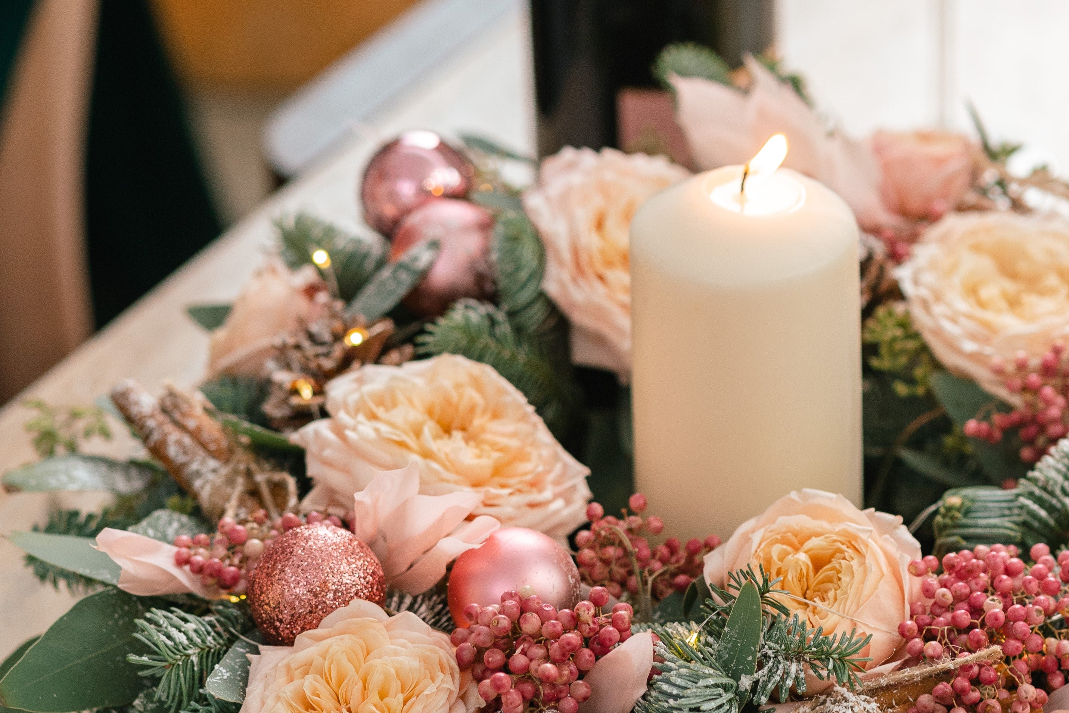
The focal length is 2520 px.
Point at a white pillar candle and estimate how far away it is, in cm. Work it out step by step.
Location: (745, 347)
Opposite edges: (730, 532), (774, 138)
Size in the image = sqrt((774 - 730)^2 + (532 - 138)^2) = 396 px
True size ≈ 11.7 cm
Depth = focal length * true size / size in the image = 2520 * 11.7 / 396 = 74.5 cm
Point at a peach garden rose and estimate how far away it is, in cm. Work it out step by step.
Location: (443, 444)
Opposite edges: (305, 426), (586, 471)
Size in the image = sqrt((586 - 305)^2 + (471 - 426)^2) = 285 px
True size ≈ 8.6 cm
Depth = focal length * true size / size in the image = 2520 * 8.6 / 285 = 76.0 cm
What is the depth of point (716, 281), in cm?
72.2
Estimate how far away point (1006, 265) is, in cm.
83.4
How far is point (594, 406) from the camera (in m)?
0.890
